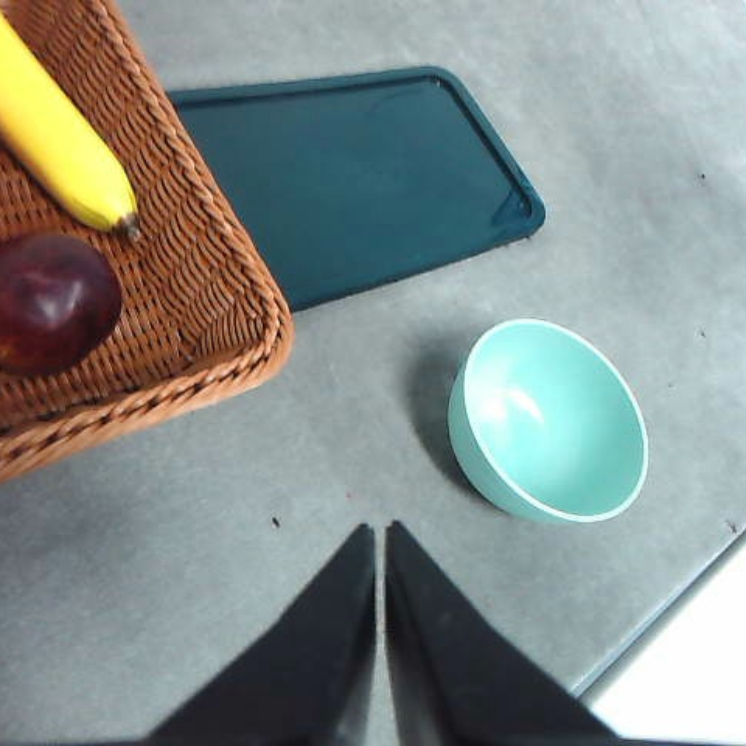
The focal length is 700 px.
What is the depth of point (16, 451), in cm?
26.3
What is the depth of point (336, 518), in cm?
36.8
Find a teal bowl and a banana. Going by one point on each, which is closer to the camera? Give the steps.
Teal bowl: pixel (552, 421), depth ≈ 45.1 cm
Banana: pixel (30, 109), depth ≈ 34.2 cm
Comparison: 34.2 < 45.1
Closer to the camera: banana
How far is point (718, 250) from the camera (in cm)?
62.7
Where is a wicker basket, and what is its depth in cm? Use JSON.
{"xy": [207, 272], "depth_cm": 35.3}
